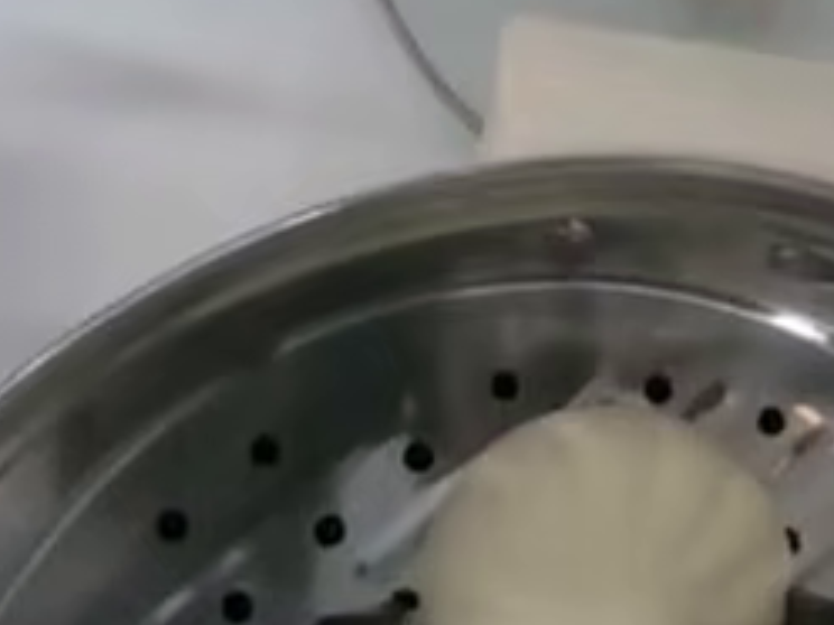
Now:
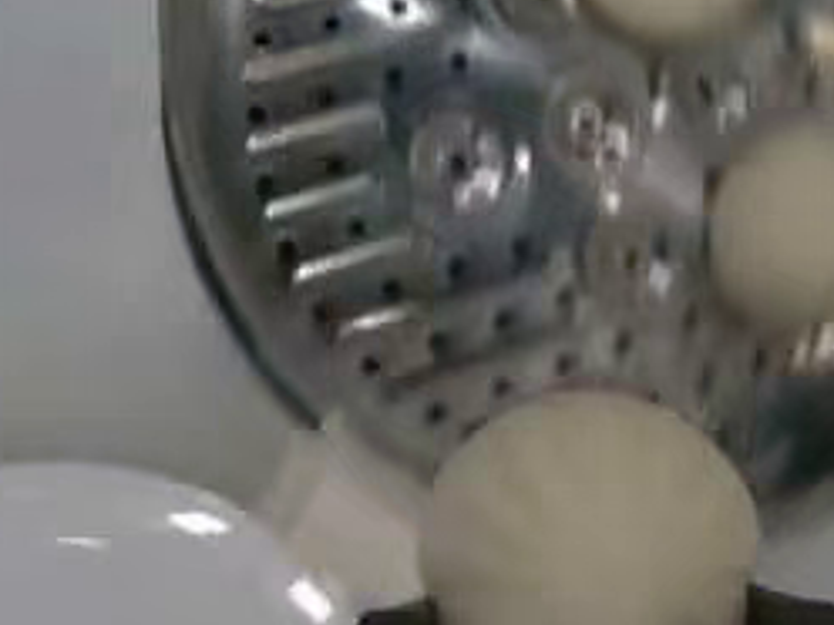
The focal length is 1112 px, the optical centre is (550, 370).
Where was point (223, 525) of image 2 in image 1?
out of view
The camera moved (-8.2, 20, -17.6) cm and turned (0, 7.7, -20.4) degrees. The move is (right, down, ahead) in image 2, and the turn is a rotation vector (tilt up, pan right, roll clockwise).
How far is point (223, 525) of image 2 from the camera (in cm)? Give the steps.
Match in image 1: out of view, so can't triangulate
Depth by eye ≈ 48.1 cm
